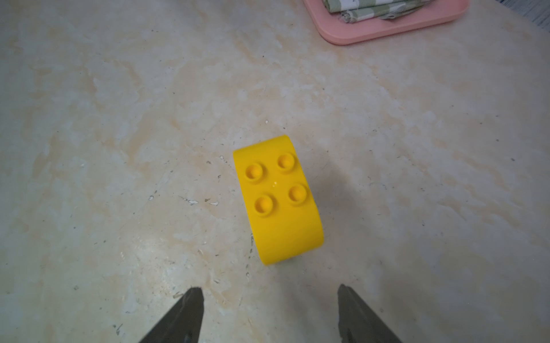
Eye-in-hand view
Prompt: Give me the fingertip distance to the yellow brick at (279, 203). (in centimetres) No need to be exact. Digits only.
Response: 4

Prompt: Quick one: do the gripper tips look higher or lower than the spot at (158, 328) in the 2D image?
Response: higher

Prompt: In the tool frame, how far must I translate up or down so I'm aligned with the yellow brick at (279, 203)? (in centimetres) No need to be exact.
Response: 4 up

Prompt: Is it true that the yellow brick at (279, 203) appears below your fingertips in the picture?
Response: no

